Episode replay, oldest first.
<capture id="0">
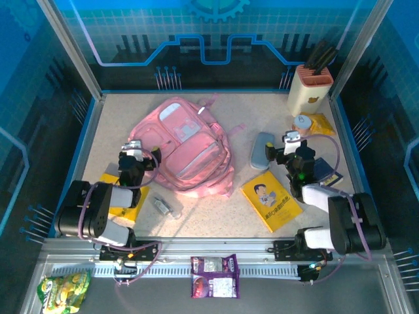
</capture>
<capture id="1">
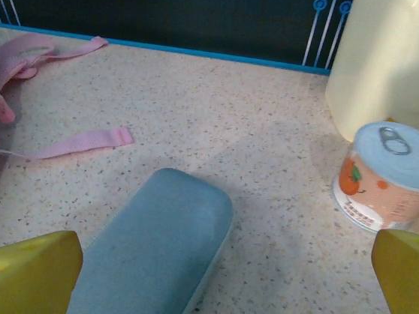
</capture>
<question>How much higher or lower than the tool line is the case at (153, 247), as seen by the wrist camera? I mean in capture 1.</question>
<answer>Down 7.1 centimetres.</answer>
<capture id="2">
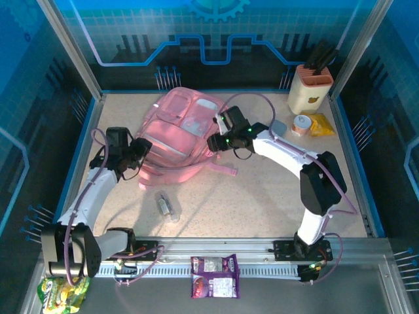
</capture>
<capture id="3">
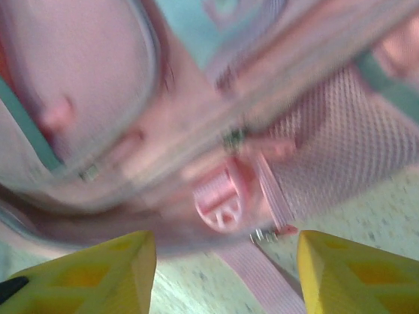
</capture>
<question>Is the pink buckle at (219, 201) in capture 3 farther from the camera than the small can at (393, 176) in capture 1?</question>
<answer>No.</answer>
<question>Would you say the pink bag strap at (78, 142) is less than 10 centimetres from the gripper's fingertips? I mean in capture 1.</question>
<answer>No.</answer>
